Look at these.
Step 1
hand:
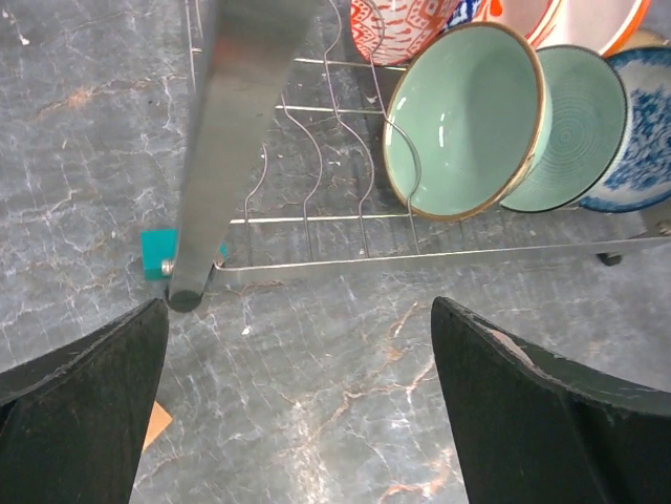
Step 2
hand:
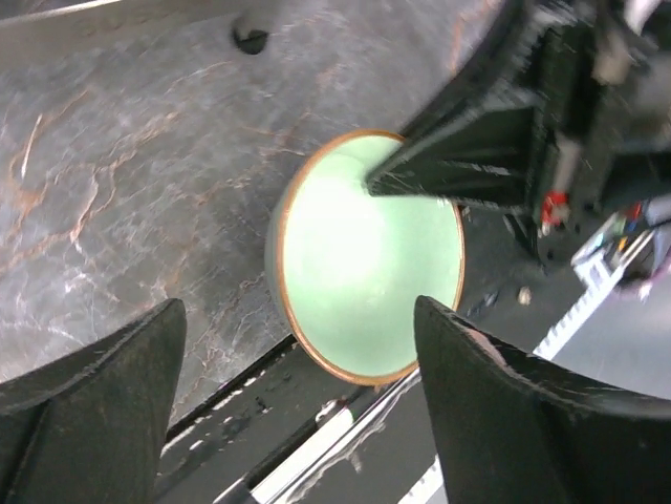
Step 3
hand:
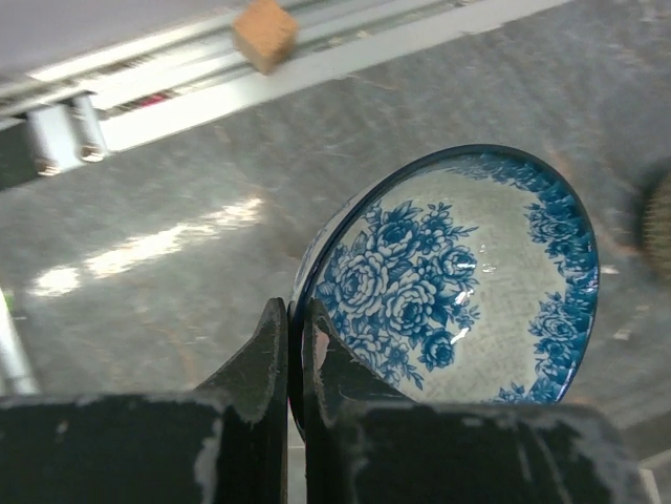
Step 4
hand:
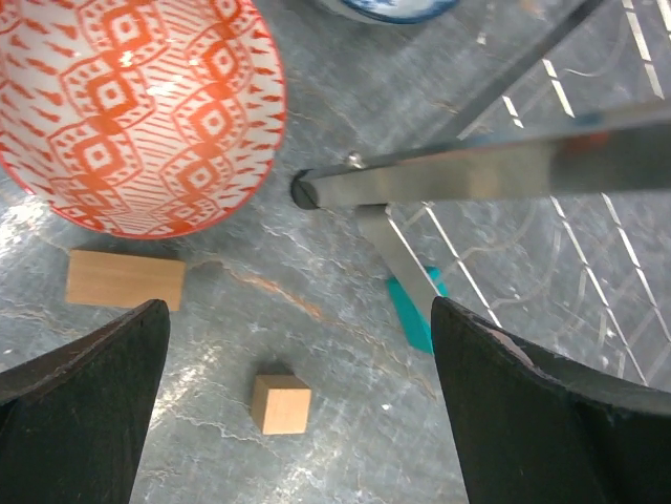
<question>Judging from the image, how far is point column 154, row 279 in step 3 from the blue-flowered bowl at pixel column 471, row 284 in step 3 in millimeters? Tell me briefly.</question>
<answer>Roughly 194mm in a straight line.</answer>
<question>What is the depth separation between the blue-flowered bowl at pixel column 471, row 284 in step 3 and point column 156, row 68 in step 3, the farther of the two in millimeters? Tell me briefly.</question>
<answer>Point column 156, row 68 in step 3 is 114mm farther back.</answer>
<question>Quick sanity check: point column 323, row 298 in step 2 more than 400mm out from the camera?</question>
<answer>No.</answer>
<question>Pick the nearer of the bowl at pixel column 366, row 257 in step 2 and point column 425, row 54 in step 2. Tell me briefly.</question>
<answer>The bowl at pixel column 366, row 257 in step 2, it seems.</answer>
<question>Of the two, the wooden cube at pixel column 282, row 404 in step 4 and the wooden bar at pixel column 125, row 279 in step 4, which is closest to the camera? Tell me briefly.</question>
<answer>The wooden bar, by the look of it.</answer>
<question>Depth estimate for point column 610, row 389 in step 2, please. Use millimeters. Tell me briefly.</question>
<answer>Roughly 82mm from the viewpoint.</answer>
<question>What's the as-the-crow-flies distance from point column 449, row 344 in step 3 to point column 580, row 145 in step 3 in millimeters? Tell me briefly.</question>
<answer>Close to 220mm.</answer>
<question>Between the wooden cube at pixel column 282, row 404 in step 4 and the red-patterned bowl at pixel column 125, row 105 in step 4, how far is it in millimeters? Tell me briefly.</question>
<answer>Looks like 171mm.</answer>
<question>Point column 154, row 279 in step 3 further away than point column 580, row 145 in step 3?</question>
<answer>No.</answer>
